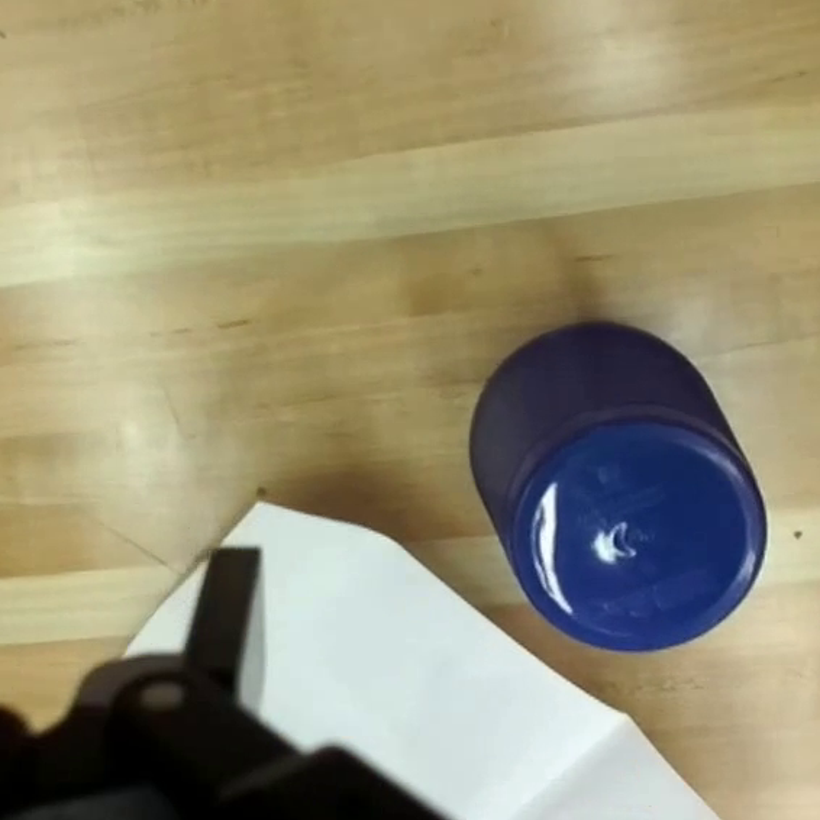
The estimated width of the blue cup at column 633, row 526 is 0.06m.
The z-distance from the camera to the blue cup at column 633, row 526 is 0.24m.
